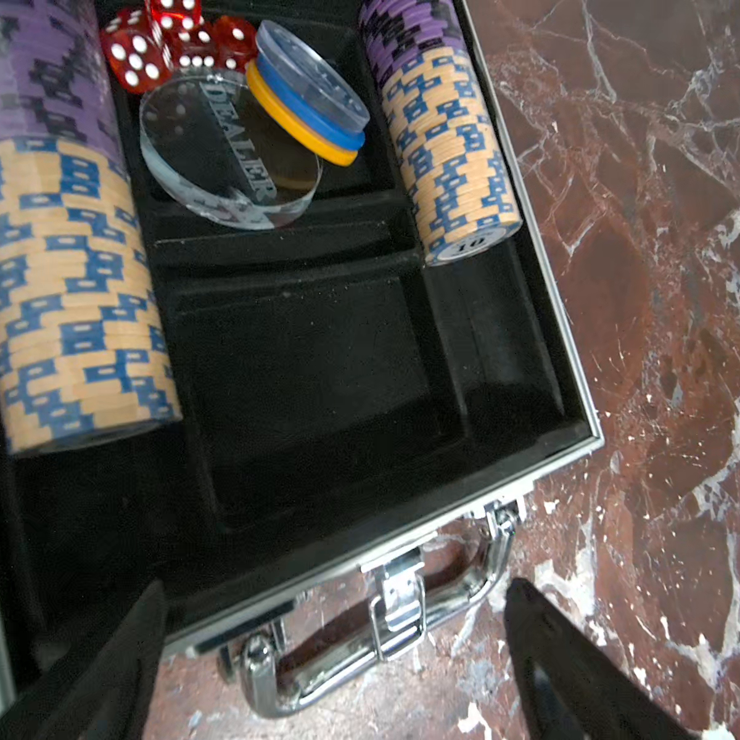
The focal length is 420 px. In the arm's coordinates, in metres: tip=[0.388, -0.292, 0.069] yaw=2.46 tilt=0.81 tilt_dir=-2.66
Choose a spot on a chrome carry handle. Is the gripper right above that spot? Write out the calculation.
Chrome carry handle: pixel (257, 673)
Going straight down, the gripper lands at: (307, 586)
Offset right in the picture: about -0.006 m
Offset up in the picture: about -0.027 m
Picture right, in the arm's axes = (cos(yaw), sin(yaw)) = (cos(2.46), sin(2.46)) = (-0.777, 0.630)
Picture up, in the arm's axes = (-sin(yaw), cos(yaw)) = (-0.630, -0.777)
Move = offset right * picture right + offset up * picture up = -0.006 * (-0.777, 0.630) + (-0.027) * (-0.630, -0.777) = (0.022, 0.017) m
Goal = tip + move = (0.388, -0.292) + (0.022, 0.017) = (0.410, -0.275) m
Length of the move = sqrt(0.022^2 + 0.017^2) = 0.028 m
Lined up (within 0.02 m)? 0.028 >= 0.02, so no
